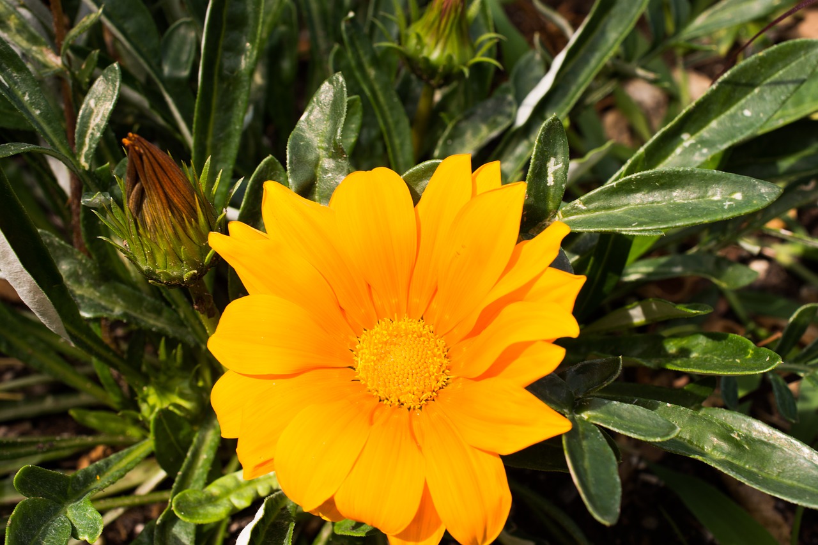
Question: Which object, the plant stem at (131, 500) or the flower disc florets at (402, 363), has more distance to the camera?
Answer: the plant stem

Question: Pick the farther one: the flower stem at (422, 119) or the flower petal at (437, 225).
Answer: the flower stem

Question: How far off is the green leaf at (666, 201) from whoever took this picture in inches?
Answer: 8.1 inches

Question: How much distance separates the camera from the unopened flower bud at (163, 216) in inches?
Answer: 7.9 inches

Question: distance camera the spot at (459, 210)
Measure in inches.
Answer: 7.9 inches

